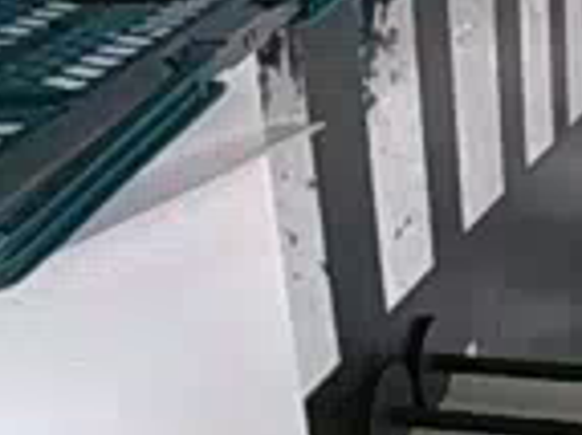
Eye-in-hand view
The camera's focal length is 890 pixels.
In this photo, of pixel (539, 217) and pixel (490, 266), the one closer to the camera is pixel (490, 266).
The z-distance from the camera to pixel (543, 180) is 14.4 feet.
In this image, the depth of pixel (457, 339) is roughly 10.8 feet.
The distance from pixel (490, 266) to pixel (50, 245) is 11.6 feet.
